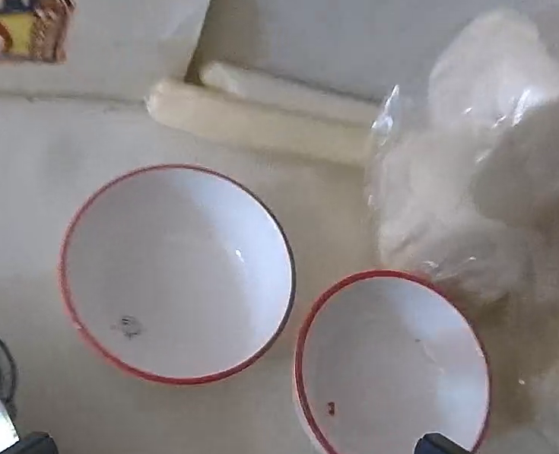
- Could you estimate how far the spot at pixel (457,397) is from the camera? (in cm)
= 22.6
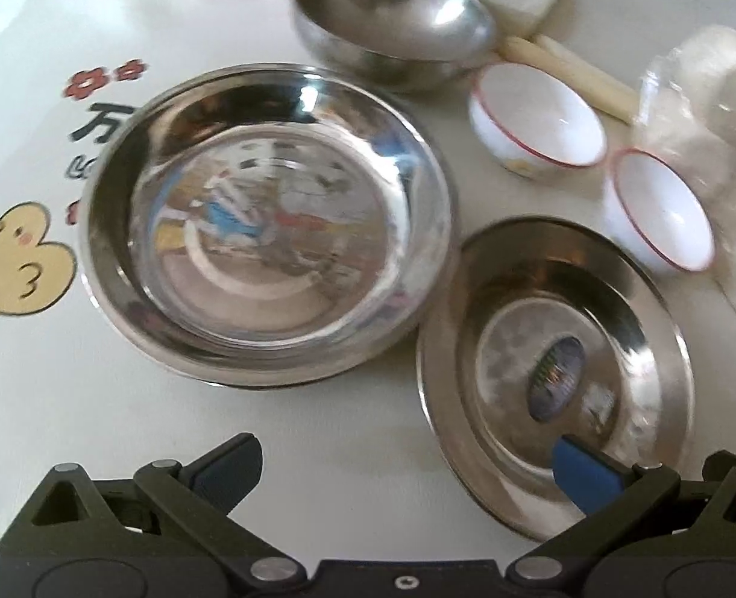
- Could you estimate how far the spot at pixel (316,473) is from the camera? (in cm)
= 17.0
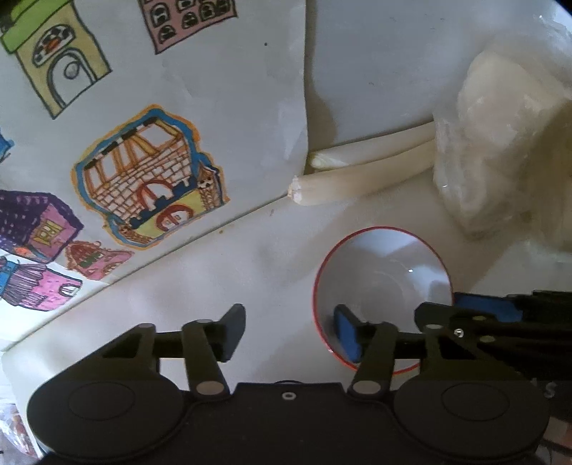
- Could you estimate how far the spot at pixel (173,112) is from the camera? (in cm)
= 10.3
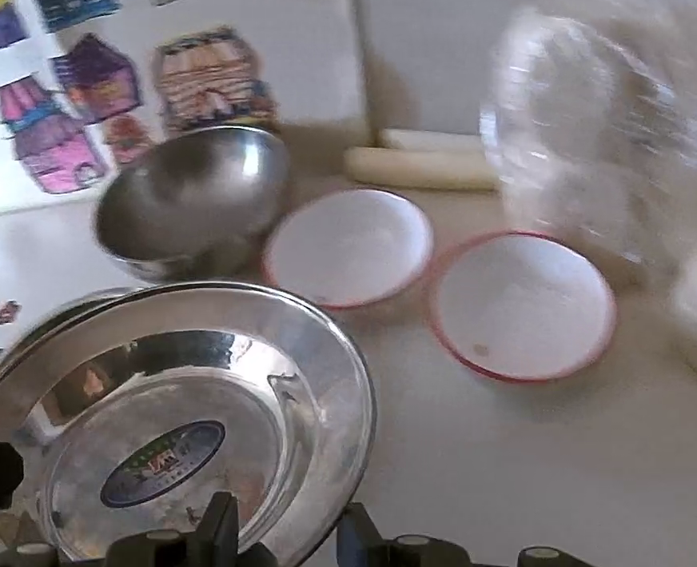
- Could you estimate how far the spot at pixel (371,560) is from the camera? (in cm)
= 9.2
